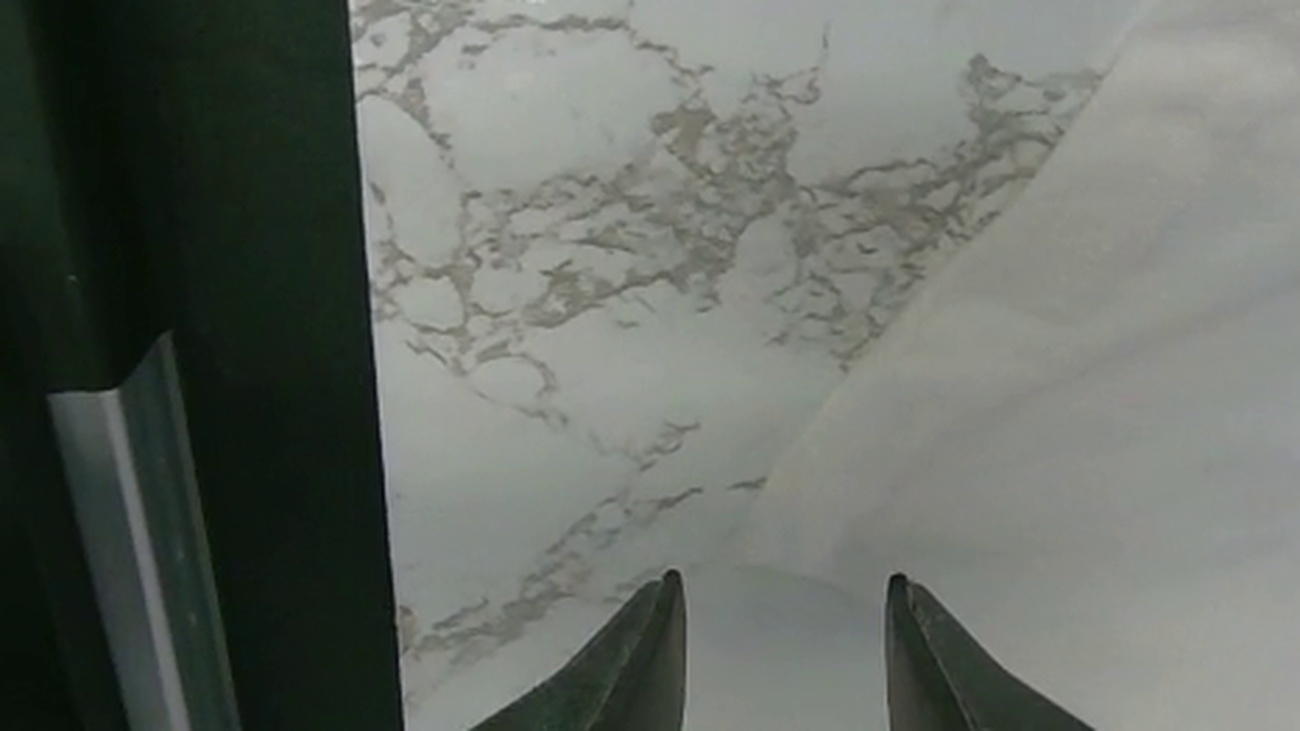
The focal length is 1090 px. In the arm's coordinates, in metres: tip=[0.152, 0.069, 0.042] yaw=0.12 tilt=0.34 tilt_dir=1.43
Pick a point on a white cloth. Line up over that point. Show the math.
White cloth: at (1281, 439)
Spot straight below the gripper: (762, 488)
Error right in the image ~ 0.086 m
Error up in the image ~ 0.006 m
Image right, in the arm's axes = (cos(yaw), sin(yaw)) = (cos(0.12), sin(0.12)) = (0.993, 0.120)
Image up, in the arm's axes = (-sin(yaw), cos(yaw)) = (-0.120, 0.993)
Move = error right * image right + error up * image up = 0.086 * (0.993, 0.120) + 0.006 * (-0.120, 0.993) = (0.085, 0.016) m
Goal = tip + move = (0.152, 0.069) + (0.085, 0.016) = (0.237, 0.085) m
Length of the move = sqrt(0.085**2 + 0.016**2) = 0.086 m
Lined up before the move (within 0.02 m)? 0.086 >= 0.02, so no
